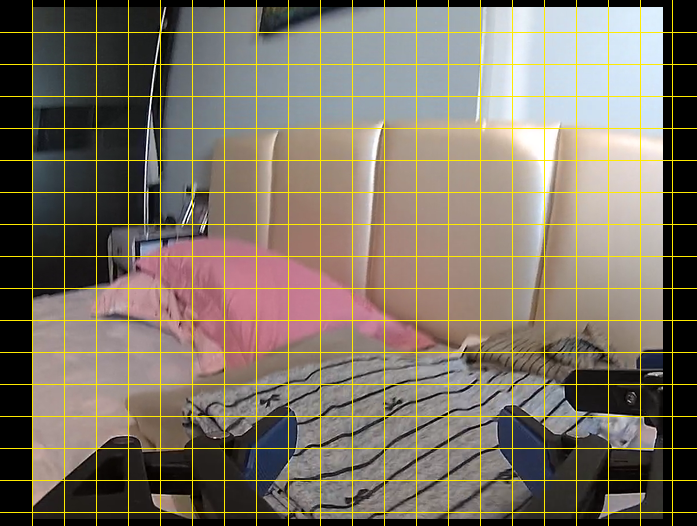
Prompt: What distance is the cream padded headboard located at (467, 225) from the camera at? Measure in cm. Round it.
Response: Its depth is about 93 centimeters.

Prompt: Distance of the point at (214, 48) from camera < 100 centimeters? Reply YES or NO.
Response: NO

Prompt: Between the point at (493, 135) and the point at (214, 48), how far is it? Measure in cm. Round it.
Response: ~159 centimeters

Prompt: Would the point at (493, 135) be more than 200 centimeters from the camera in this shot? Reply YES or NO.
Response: NO

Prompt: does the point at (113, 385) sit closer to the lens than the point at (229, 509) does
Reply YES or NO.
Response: NO

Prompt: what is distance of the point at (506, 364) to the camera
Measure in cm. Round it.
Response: I'd estimate 50 centimeters.

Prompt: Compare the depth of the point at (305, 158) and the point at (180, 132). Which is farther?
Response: The point at (180, 132) sits farther back.

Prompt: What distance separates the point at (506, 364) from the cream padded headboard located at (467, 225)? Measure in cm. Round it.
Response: My estimate is 48 centimeters.

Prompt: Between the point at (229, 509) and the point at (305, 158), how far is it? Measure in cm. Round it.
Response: Close to 128 centimeters.

